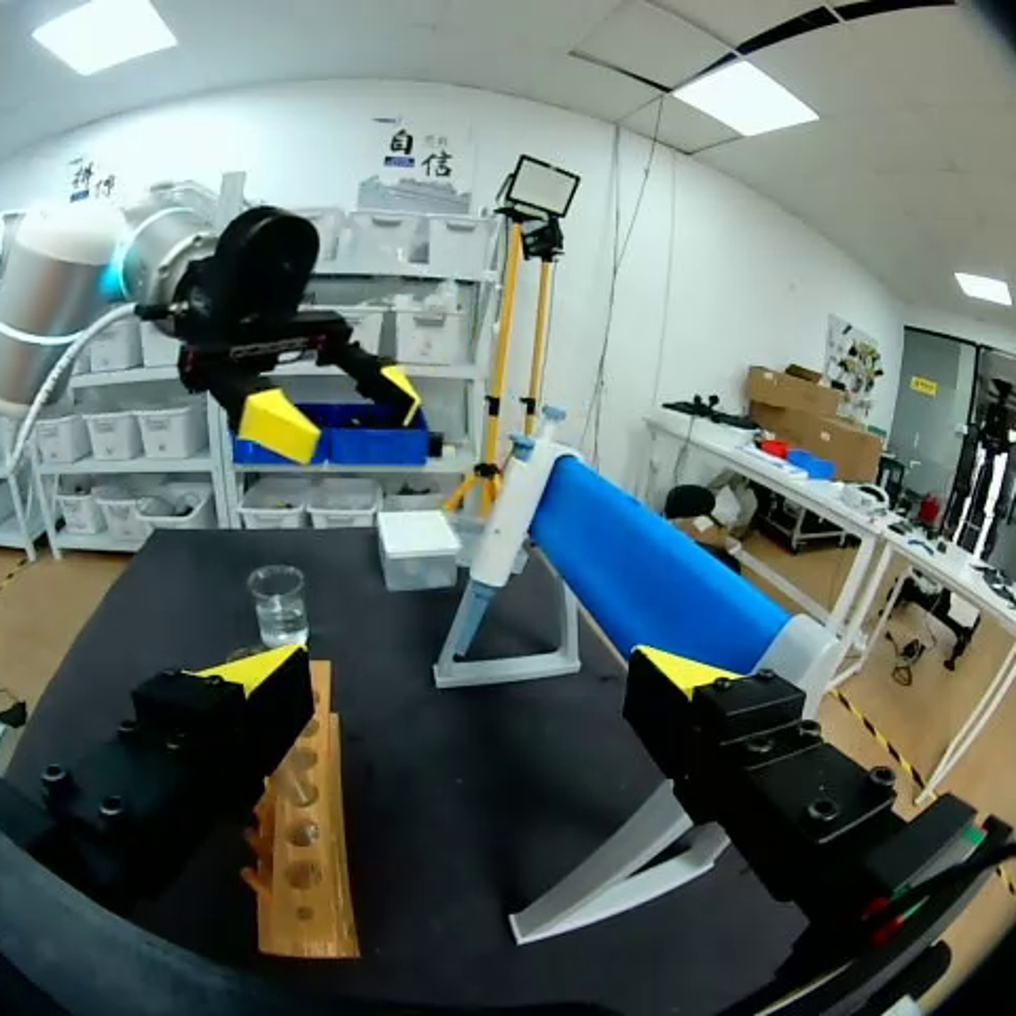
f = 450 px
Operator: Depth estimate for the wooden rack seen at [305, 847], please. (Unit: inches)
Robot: 7.3 in
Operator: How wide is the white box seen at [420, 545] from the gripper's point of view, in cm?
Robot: 11.0 cm
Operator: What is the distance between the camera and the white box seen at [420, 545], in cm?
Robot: 61.4 cm
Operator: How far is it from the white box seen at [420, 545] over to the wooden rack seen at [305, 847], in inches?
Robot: 17.7 in
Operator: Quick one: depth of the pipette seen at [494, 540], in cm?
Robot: 33.9 cm
